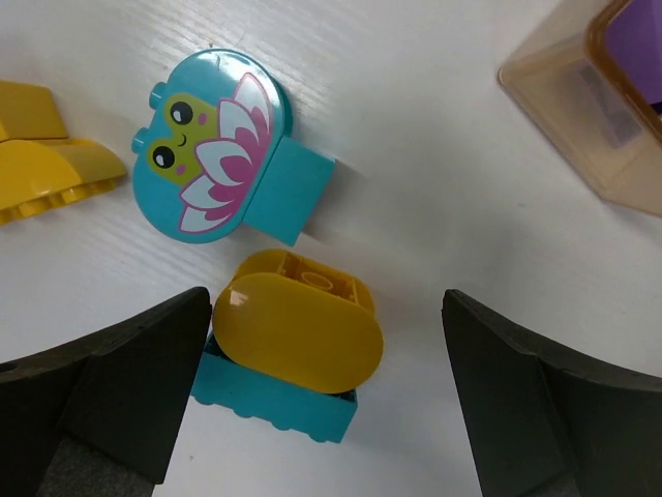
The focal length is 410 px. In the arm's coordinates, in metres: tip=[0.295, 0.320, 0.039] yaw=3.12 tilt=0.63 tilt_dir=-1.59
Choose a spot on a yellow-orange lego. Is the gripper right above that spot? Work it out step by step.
Yellow-orange lego: pixel (293, 320)
Spot straight below the gripper: (324, 297)
Gap right in the picture ~ -0.011 m
Gap up in the picture ~ -0.005 m
Picture right, in the arm's axes = (cos(yaw), sin(yaw)) = (cos(3.12), sin(3.12)) = (-1.000, 0.022)
Picture up, in the arm's axes = (-sin(yaw), cos(yaw)) = (-0.022, -1.000)
Move = gap right * picture right + gap up * picture up = -0.011 * (-1.000, 0.022) + (-0.005) * (-0.022, -1.000) = (0.011, 0.005) m
Goal = tip + move = (0.295, 0.320) + (0.011, 0.005) = (0.306, 0.325) m
Length of the move = sqrt(0.011**2 + 0.005**2) = 0.012 m
Lined up (within 0.02 m)? 0.012 < 0.02, so yes
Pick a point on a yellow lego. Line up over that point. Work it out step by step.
Yellow lego: pixel (52, 170)
Spot straight below the gripper: (324, 297)
Gap right in the picture ~ -0.087 m
Gap up in the picture ~ 0.046 m
Picture right, in the arm's axes = (cos(yaw), sin(yaw)) = (cos(3.12), sin(3.12)) = (-1.000, 0.022)
Picture up, in the arm's axes = (-sin(yaw), cos(yaw)) = (-0.022, -1.000)
Move = gap right * picture right + gap up * picture up = -0.087 * (-1.000, 0.022) + 0.046 * (-0.022, -1.000) = (0.086, -0.048) m
Goal = tip + move = (0.295, 0.320) + (0.086, -0.048) = (0.381, 0.272) m
Length of the move = sqrt(0.086**2 + (-0.048)**2) = 0.098 m
Lined up before moving (within 0.02 m)? 0.098 >= 0.02, so no
